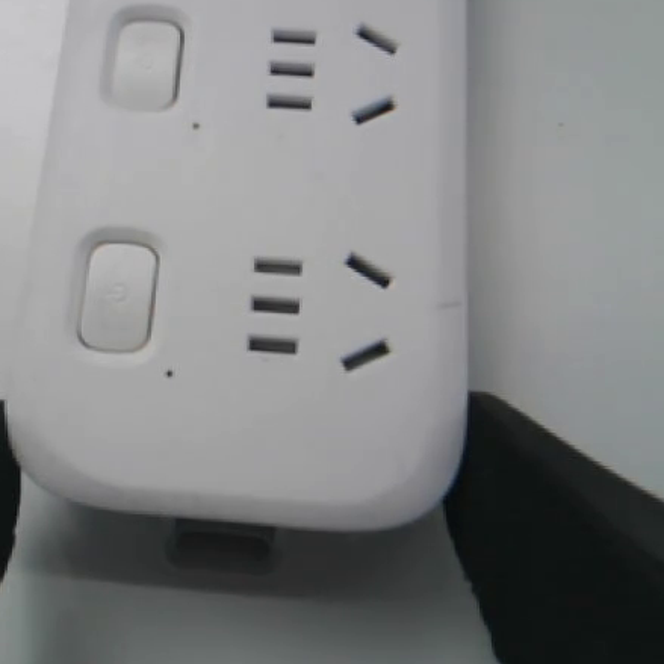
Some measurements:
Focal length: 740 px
### What tool-frame translation puts the tip on the power strip near (241, 335) in cm?
Go 0.0 cm to the right, 2.8 cm up and 0.6 cm back.

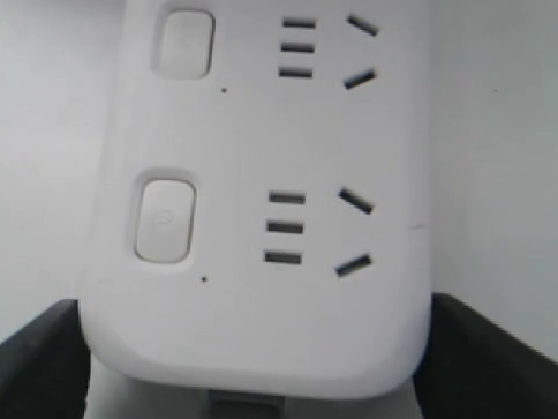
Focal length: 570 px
### What tool-frame translation puts the tip on the power strip near (258, 261) in cm?
Go 0.0 cm to the right, 2.7 cm up and 0.7 cm back.

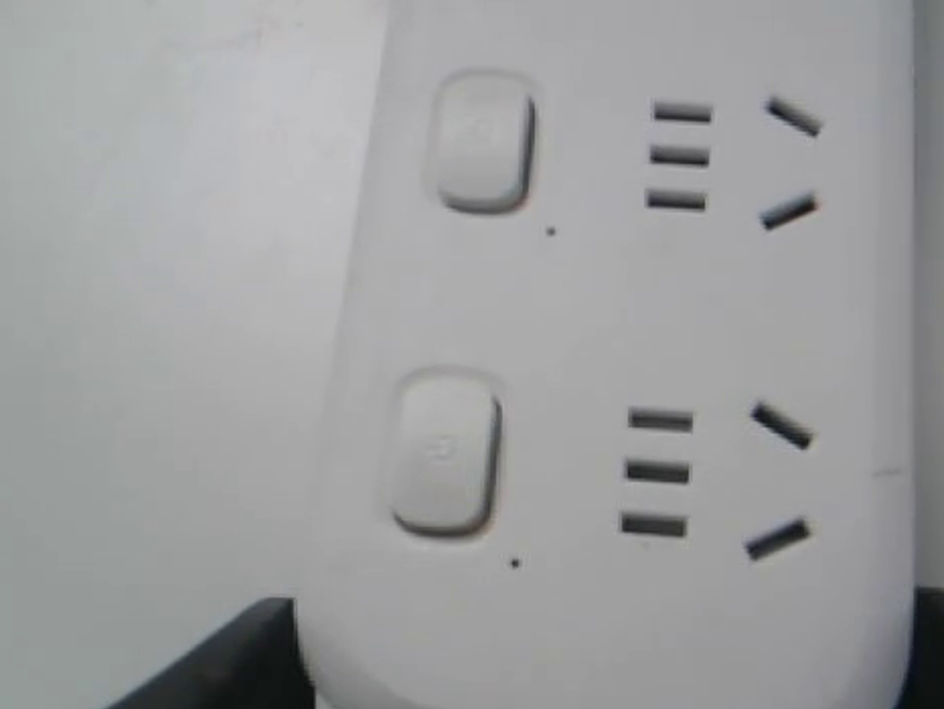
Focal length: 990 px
### What tool-frame translation puts the tip on the power strip near (610, 527) in cm?
Go 0.0 cm to the right, 2.6 cm up and 0.5 cm back.

